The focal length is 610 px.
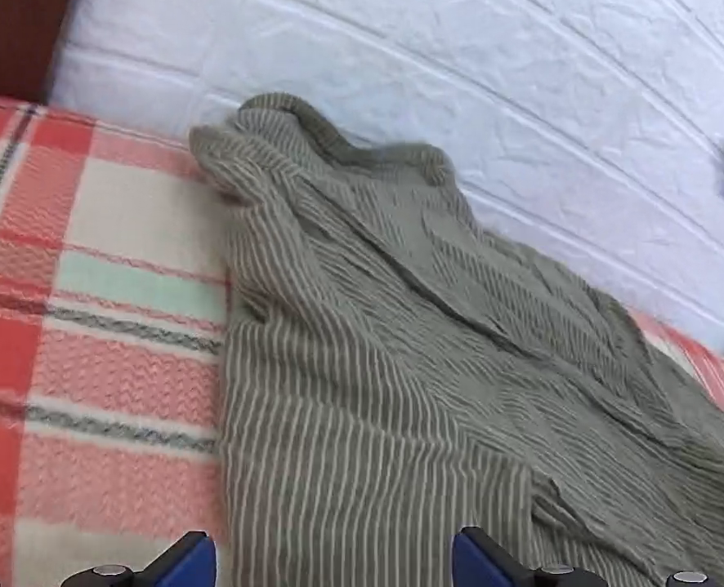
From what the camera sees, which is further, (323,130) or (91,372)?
(323,130)

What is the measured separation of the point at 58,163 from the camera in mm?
286

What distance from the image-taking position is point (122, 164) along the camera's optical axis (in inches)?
12.25

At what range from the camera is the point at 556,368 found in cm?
34.5

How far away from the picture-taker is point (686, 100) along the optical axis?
0.456 meters

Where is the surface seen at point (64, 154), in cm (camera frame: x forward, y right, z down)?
(29.4, -15.7, -8.0)

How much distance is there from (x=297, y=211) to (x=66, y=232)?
0.121m

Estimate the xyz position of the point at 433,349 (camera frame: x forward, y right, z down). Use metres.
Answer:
(0.296, 0.035, 0.027)

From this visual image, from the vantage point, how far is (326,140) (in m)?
0.389

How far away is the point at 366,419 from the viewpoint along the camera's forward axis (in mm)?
240

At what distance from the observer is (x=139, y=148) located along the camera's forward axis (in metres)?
0.329

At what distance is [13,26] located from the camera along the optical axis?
30.0 centimetres

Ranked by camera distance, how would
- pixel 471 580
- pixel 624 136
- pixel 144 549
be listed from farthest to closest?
1. pixel 624 136
2. pixel 144 549
3. pixel 471 580

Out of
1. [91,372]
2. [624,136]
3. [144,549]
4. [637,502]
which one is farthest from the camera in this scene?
[624,136]

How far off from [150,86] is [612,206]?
39.6 centimetres

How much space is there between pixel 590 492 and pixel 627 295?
0.374 metres

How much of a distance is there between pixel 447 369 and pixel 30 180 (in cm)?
22.6

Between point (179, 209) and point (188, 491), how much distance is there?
0.531ft

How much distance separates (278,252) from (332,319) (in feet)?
0.128

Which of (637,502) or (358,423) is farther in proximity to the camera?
(637,502)

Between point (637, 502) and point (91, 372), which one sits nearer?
point (91, 372)

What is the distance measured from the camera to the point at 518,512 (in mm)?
234

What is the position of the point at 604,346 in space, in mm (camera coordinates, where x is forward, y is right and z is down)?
(391, 164, 32)
